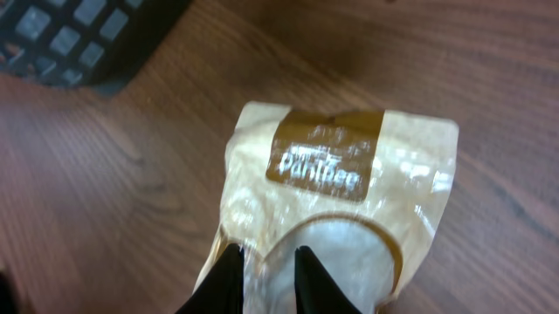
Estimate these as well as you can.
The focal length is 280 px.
Would you say the packet @ [338, 182] is left or right of the gripper? -> right
From the tips of the fingers, how far forward along the approach axis is the packet @ [338, 182]? No need to be exact. -> about 9 centimeters
